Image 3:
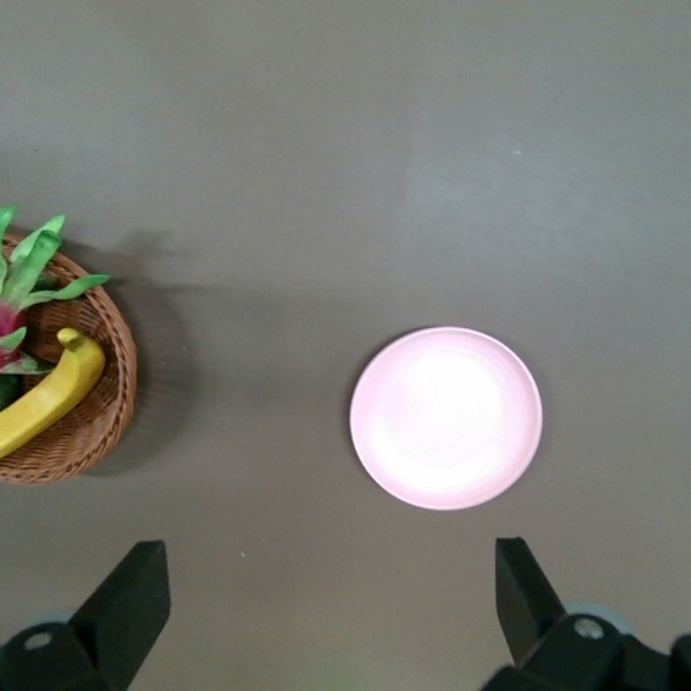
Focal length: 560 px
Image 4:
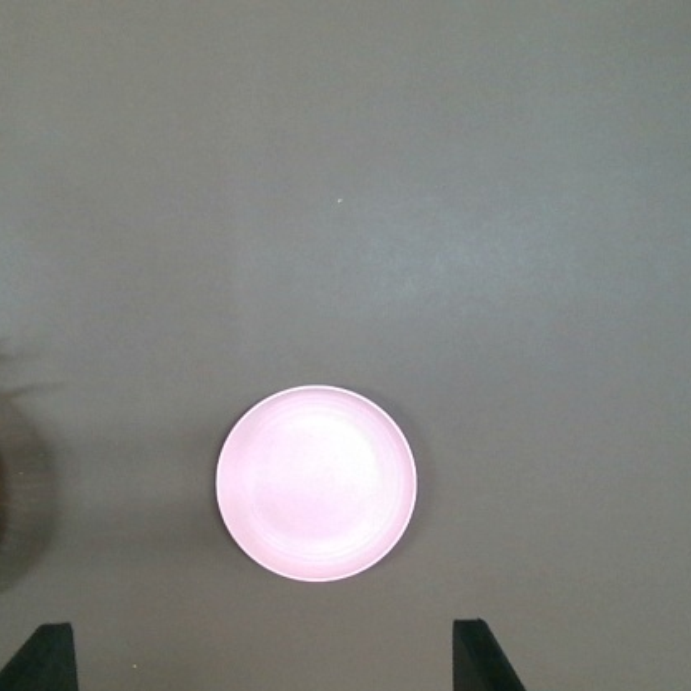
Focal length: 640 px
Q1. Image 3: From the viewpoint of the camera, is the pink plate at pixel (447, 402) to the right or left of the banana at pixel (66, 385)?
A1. right

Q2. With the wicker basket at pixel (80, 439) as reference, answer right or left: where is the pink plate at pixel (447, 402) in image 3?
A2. right

